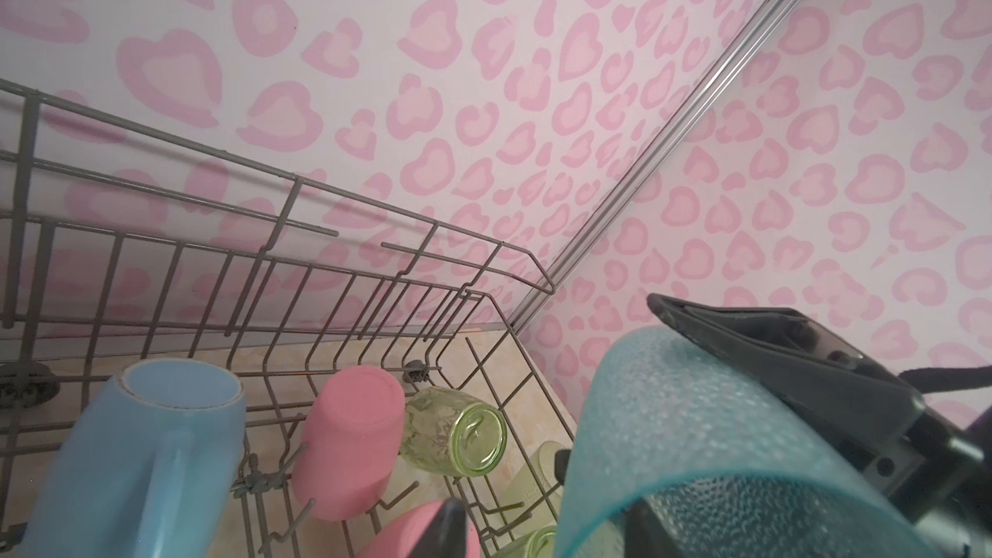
Which sideways direction should the gripper take to line up with the blue mug near (90, 461)? Left
In which horizontal direction in the image must the pink tumbler near (353, 437) be moved to line up with the gripper? Right
What is the camera-frame offset (left/right, up/down, forward/back) of the upended light-blue mug near (138, 479) relative to the blue mug near (90, 461)? 0.022 metres to the right; 0.009 metres down; 0.001 metres forward
Would 0.3 metres of travel straight ahead put the fingertips short of the pink tumbler near (353, 437)? True or false? False
